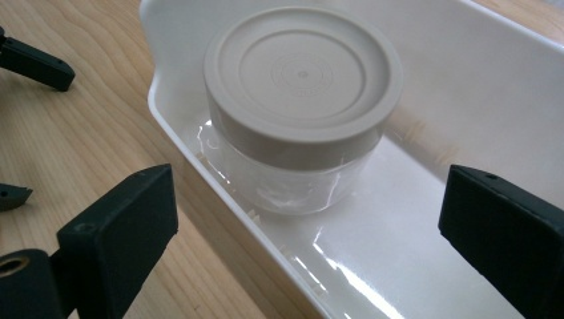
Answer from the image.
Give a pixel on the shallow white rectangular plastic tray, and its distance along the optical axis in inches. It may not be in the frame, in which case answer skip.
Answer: x=459, y=87, 6.4 inches
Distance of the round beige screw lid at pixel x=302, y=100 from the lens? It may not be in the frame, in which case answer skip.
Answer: About 4.4 inches
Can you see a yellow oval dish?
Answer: No
